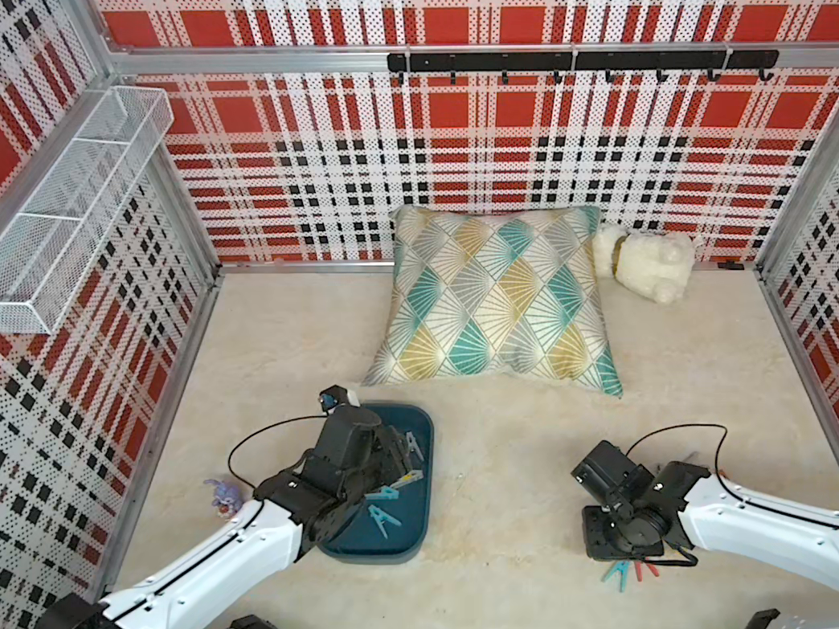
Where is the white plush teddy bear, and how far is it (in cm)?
(643, 267), 112.9 cm
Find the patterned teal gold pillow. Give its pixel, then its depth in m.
(476, 296), 0.964 m
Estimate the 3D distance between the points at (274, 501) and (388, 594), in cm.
32.0
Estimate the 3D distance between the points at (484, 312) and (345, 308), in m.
0.351
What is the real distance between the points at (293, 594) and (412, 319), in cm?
44.3
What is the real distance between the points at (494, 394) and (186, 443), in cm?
52.7
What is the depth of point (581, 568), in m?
0.840
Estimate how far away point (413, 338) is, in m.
0.958
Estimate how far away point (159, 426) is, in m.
1.052
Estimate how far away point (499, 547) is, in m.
0.872
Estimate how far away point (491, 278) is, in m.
0.985
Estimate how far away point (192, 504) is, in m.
0.906
